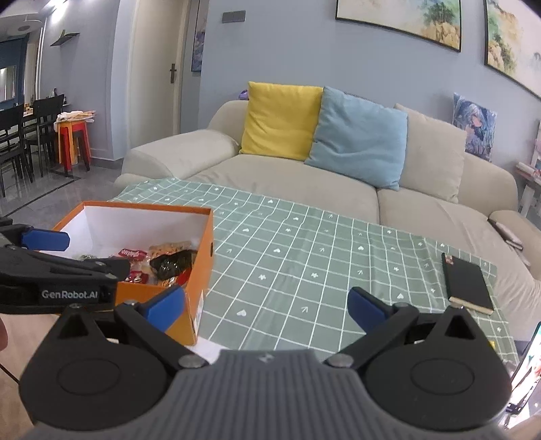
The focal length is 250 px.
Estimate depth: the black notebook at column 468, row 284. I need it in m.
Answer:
0.483 m
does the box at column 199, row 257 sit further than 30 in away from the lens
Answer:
no
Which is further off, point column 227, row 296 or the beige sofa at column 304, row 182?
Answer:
the beige sofa at column 304, row 182
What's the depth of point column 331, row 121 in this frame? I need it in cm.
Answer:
107.5 cm
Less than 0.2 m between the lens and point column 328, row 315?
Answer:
no
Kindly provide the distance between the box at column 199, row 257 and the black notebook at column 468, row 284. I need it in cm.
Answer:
63.1 cm
